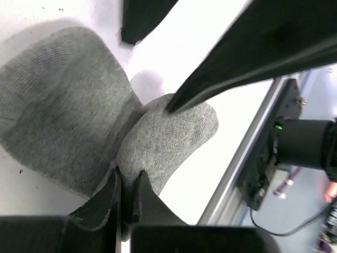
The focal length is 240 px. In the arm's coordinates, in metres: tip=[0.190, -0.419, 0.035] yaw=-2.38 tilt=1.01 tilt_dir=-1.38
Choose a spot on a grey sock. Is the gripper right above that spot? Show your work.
Grey sock: at (57, 109)
Where the gripper would land: (110, 170)
Error right in the picture ≈ -0.041 m
Error up in the picture ≈ 0.039 m
Picture right, in the arm's axes = (cos(yaw), sin(yaw)) = (cos(-2.38), sin(-2.38)) = (-0.724, -0.690)
Picture up, in the arm's axes = (-sin(yaw), cos(yaw)) = (0.690, -0.724)
Move = error right × picture right + error up × picture up = -0.041 × (-0.724, -0.690) + 0.039 × (0.690, -0.724) = (0.057, 0.000) m
Target = tip + move = (0.190, -0.419) + (0.057, 0.000) = (0.247, -0.419) m
Distance to move = √(0.057² + 0.000²) = 0.057 m
Lined up (within 0.02 m)? 0.057 ≥ 0.02, so no
